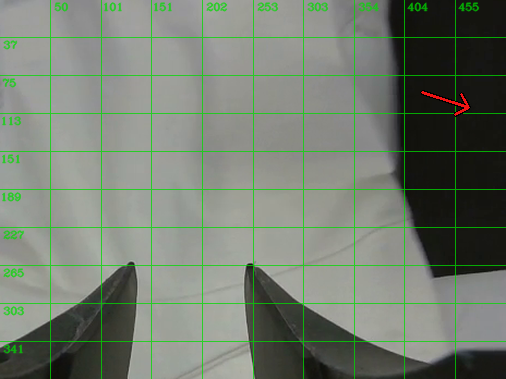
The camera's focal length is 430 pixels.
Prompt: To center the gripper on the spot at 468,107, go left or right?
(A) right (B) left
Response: A

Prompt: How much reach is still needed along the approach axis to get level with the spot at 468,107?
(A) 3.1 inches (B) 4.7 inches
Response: B

